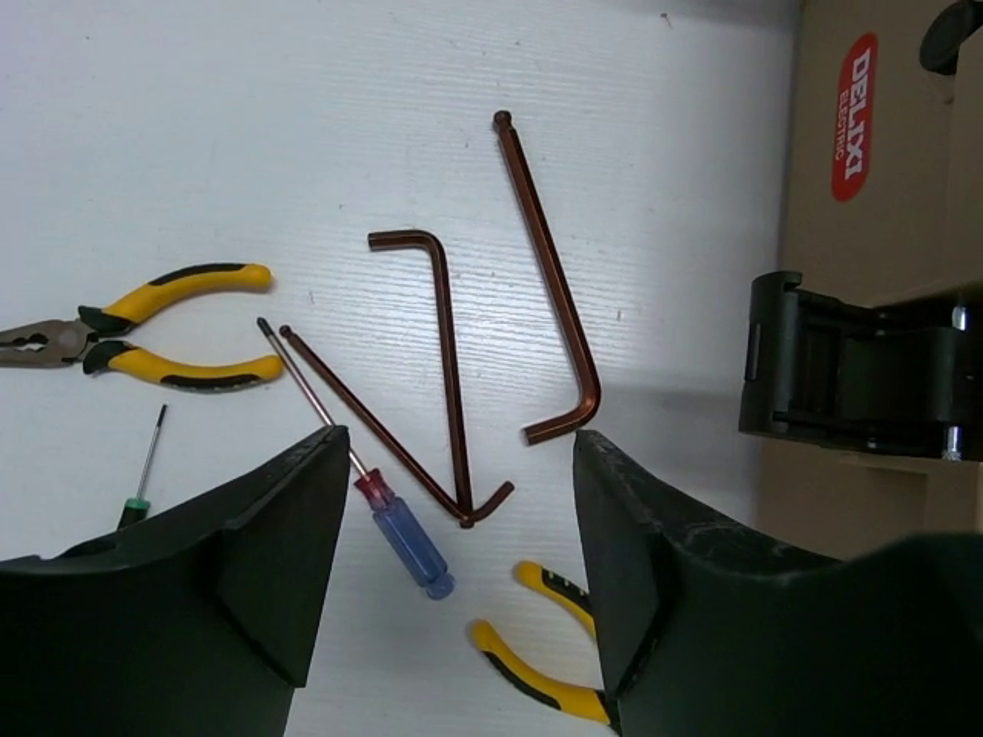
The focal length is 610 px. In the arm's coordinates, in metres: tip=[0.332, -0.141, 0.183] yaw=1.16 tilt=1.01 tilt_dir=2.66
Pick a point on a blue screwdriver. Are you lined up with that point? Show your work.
Blue screwdriver: pixel (393, 518)
Going straight down, the gripper lands at: (433, 443)
Error right in the picture ≈ -0.020 m
Error up in the picture ≈ -0.037 m
Picture right, in the arm's axes = (cos(yaw), sin(yaw)) = (cos(1.16), sin(1.16)) = (0.399, 0.917)
Picture up, in the arm's axes = (-sin(yaw), cos(yaw)) = (-0.917, 0.399)
Move = error right · picture right + error up · picture up = -0.020 · (0.399, 0.917) + (-0.037) · (-0.917, 0.399) = (0.026, -0.033) m
New position = tip + move = (0.332, -0.141) + (0.026, -0.033) = (0.358, -0.174) m
Distance to move = √(0.026² + (-0.033)²) = 0.042 m
Lined up (within 0.02 m)? 0.042 ≥ 0.02, so no
